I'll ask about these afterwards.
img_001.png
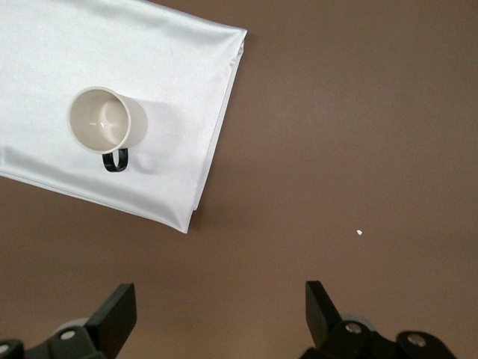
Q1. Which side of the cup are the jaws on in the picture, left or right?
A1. Right.

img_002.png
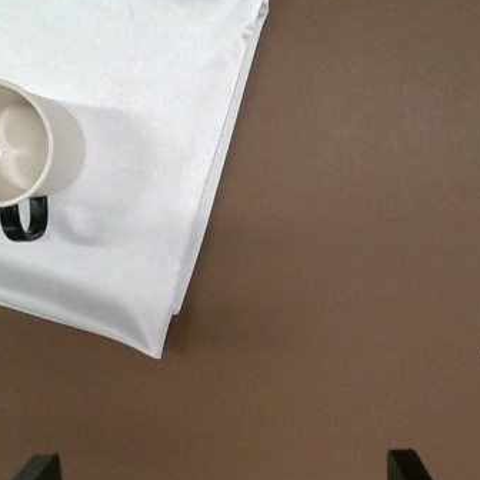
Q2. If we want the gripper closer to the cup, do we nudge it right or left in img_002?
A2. Left.

